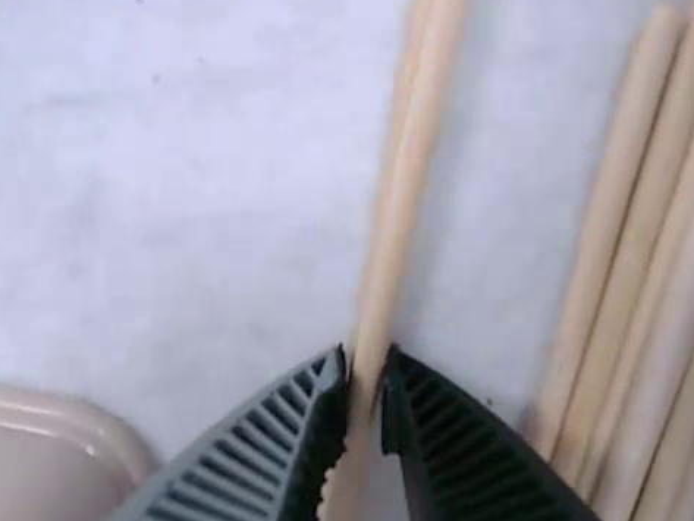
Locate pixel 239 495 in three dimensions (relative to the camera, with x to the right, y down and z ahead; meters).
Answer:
(-0.015, 0.032, 0.094)

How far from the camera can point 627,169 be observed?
110 millimetres

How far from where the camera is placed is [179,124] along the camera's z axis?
0.120 metres

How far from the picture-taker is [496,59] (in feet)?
0.358

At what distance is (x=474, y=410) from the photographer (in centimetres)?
10.9

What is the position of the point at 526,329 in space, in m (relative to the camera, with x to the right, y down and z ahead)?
(0.034, 0.013, 0.124)

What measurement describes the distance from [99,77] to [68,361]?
5.8 cm

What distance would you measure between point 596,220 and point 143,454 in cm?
10.4

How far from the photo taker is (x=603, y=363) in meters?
0.122

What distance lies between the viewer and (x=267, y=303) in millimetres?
129

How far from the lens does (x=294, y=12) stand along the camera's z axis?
0.110m

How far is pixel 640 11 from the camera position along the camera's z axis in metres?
0.103

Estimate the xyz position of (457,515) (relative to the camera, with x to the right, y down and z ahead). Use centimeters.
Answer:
(1.5, 3.5, 9.1)

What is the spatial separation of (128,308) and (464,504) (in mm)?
76

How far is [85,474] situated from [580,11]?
126mm

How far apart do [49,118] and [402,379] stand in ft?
0.258

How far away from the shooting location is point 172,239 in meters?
0.127

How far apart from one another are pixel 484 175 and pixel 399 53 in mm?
26
